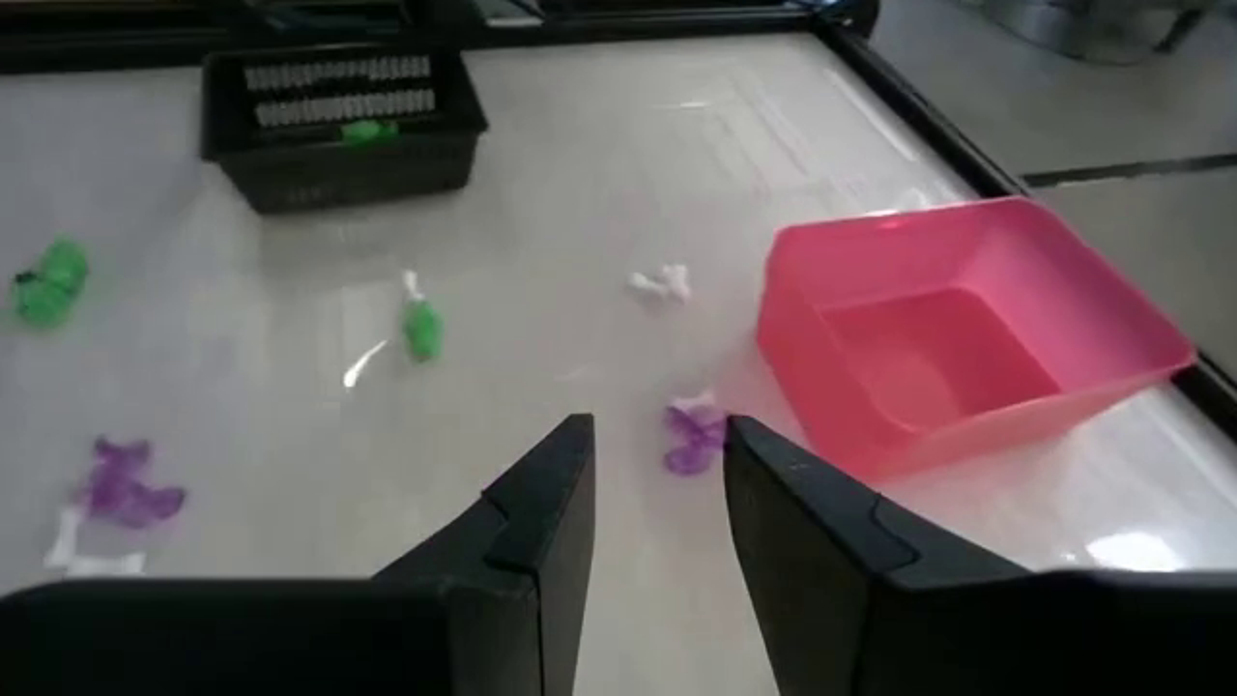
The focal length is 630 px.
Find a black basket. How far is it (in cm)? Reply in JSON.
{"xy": [285, 97], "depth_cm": 42.2}
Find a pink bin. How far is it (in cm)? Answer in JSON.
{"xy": [955, 335], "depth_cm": 38.0}
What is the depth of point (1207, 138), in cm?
238.0
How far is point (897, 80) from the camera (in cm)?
55.7
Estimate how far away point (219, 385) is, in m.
0.306
